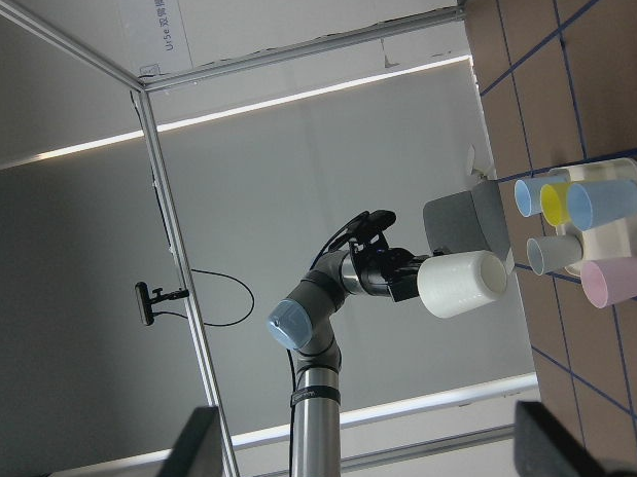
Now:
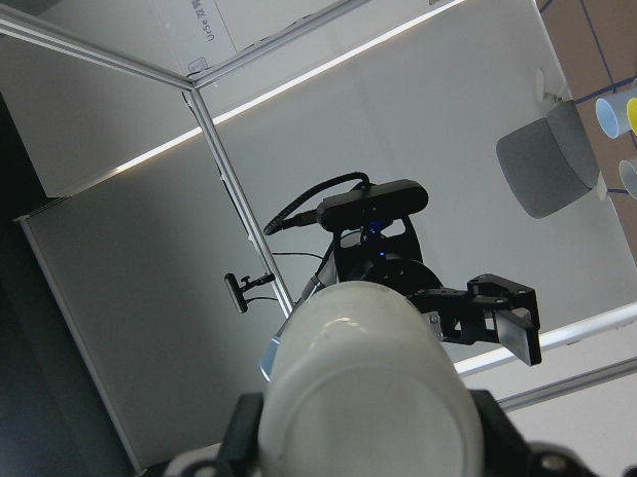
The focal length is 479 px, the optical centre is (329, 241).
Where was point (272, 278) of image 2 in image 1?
[186, 294]
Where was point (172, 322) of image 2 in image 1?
[66, 326]
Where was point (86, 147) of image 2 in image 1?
[11, 126]
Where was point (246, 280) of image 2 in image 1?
[158, 292]
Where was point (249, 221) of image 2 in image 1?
[174, 233]
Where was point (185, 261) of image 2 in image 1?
[94, 264]
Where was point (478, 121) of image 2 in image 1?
[411, 182]
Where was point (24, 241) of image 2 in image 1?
out of view
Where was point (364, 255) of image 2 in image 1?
moved
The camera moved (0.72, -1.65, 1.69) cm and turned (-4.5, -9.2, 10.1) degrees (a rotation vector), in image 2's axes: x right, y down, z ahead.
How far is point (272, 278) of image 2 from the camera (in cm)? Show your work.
Same point in image 1: (186, 294)
Lens distortion: small
Corrected for the turn = (186, 294) rotated by (4.5, 9.2, -10.1) degrees = (275, 272)
Parallax in y = 272 - 278 = -6 px, too small to triangulate
Depth ≈ 140.0 cm
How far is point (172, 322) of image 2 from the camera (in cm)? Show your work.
Same point in image 1: (66, 326)
Lens distortion: small
Corrected for the turn = (66, 326) rotated by (4.5, 9.2, -10.1) degrees = (175, 318)
Parallax in y = 318 - 322 = -4 px, too small to triangulate
Depth ≈ 282.2 cm
